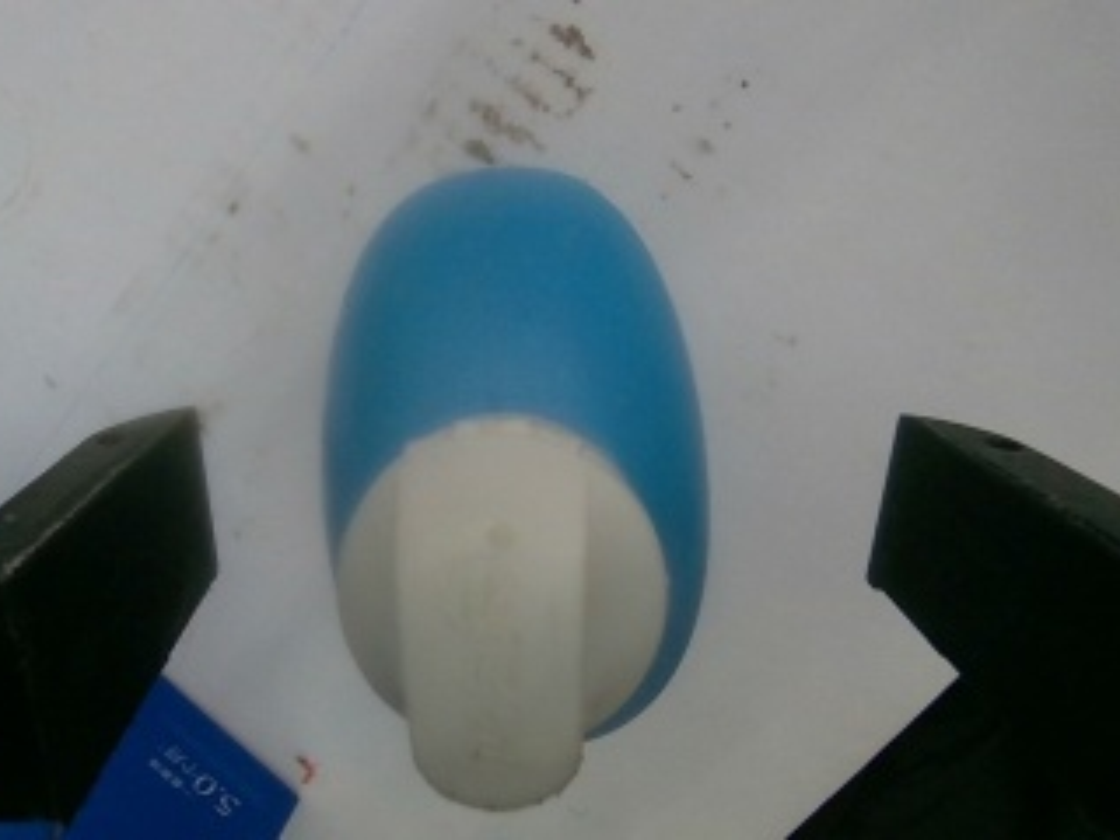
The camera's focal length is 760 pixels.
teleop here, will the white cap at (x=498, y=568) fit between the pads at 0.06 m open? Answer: yes
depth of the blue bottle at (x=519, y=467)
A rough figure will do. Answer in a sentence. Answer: It's 0.07 m away.
